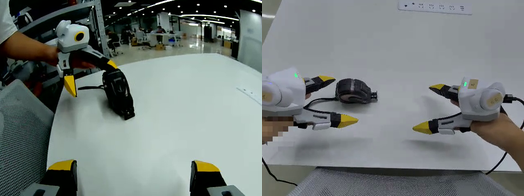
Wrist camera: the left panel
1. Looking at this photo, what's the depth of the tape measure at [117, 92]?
About 0.244 m.
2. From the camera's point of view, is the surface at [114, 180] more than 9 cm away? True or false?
True.
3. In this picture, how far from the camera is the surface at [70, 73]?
About 0.245 m.
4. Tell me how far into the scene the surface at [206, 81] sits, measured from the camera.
About 0.344 m.
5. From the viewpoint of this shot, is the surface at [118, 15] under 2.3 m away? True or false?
False.
